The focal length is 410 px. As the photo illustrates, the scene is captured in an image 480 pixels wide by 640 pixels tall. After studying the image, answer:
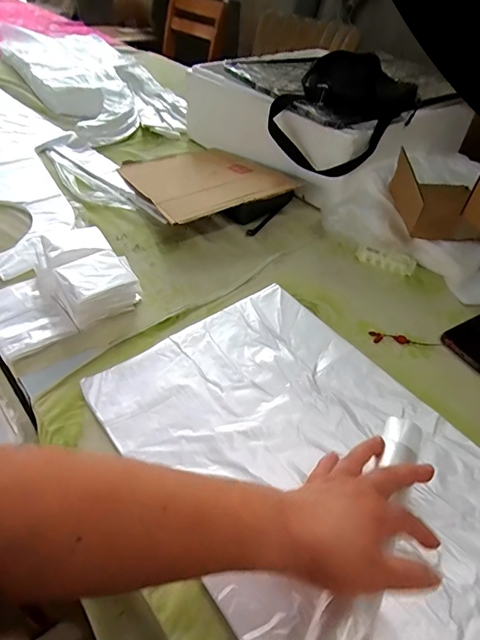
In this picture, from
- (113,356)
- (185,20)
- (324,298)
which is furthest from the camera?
(185,20)

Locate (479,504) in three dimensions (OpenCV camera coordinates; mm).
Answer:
(235, 181, 404)

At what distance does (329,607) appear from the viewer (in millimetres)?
306

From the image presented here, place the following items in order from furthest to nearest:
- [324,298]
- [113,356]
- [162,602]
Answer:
[324,298]
[113,356]
[162,602]

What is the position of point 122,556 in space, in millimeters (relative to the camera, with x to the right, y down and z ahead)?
(-73, 147, 256)

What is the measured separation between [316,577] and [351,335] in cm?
33.3

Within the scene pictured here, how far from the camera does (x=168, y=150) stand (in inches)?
37.23

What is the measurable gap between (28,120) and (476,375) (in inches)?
43.93

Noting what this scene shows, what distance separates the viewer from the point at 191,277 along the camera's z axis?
0.623 meters

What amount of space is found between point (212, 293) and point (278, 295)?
0.097 meters

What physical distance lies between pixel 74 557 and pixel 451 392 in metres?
0.448

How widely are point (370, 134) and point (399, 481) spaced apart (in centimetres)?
55.9

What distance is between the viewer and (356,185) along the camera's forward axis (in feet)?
2.416

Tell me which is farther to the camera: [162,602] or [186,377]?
[186,377]

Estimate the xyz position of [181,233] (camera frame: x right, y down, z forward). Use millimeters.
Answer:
(-100, -148, 700)

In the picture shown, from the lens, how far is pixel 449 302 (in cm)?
61.8

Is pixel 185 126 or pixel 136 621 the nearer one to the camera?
pixel 136 621

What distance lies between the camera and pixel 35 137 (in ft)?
3.100

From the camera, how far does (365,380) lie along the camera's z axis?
1.642 ft

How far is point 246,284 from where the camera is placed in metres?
0.620

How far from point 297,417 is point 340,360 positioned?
10.4 centimetres

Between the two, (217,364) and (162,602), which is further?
(217,364)

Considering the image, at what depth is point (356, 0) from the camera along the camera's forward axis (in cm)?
181.9
